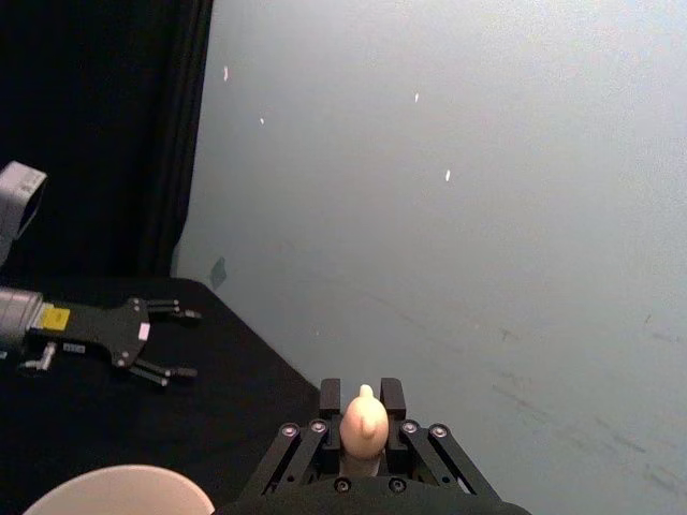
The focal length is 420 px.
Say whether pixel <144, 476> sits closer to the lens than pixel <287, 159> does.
yes
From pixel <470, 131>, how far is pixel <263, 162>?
about 16.7in
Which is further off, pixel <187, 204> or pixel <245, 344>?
pixel <187, 204>
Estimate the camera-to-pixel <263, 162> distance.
about 30.8in
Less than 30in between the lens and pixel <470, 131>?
yes
